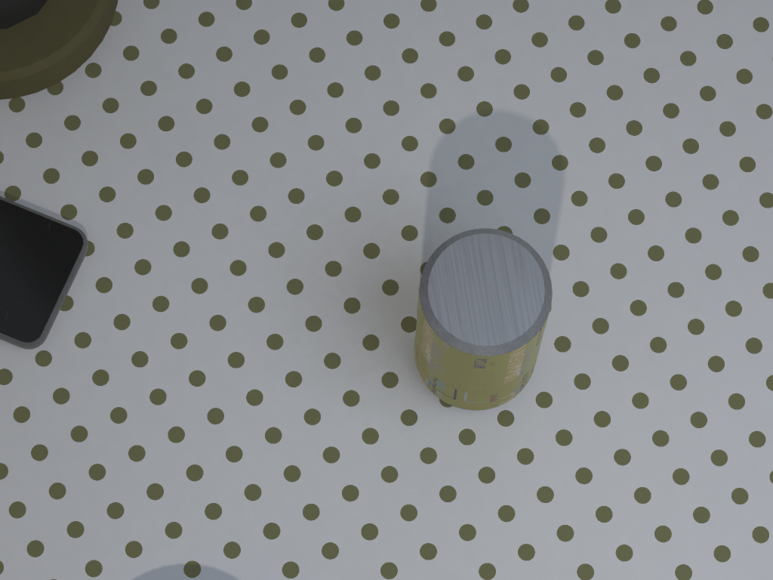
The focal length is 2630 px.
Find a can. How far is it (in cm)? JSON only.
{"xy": [481, 318], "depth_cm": 129.7}
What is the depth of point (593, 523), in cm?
139.3
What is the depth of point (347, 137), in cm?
145.2
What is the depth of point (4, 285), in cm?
141.6
